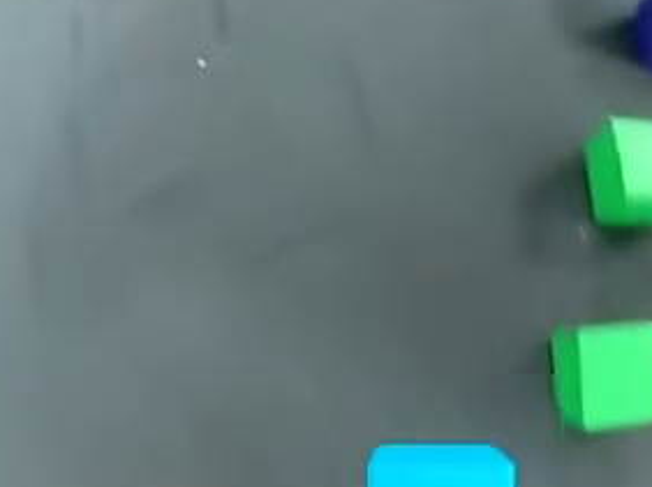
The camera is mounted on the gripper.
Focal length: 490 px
Prompt: How far off is the spot at pixel (382, 75) from whoever took this picture, in millimetres? Leave out the unit.
Response: 192

Prompt: Would you say the spot at pixel (396, 84) sits under 300 millimeters away from the camera?
Response: yes

Prompt: Compute the depth of the spot at pixel (100, 375) in camera coordinates. I need it in millimetres. Leave out the unit.
Response: 187

Prompt: How far away does the spot at pixel (329, 372) sit from the point where this was shot, in millimetres? Leave out the unit.
Response: 169

Prompt: Compare the depth of the spot at pixel (347, 483) and the spot at pixel (75, 54); which is closer to the camera?
Response: spot at pixel (347, 483)

Prompt: Let me check the distance from the spot at pixel (382, 75) to the spot at pixel (75, 54). I need it in millimetres. Leave out the unit.
Response: 173

Prompt: If I drew a straight line from the spot at pixel (347, 483) to the spot at pixel (100, 375), how long would it be, in millimetres? Leave out the unit.
Response: 113

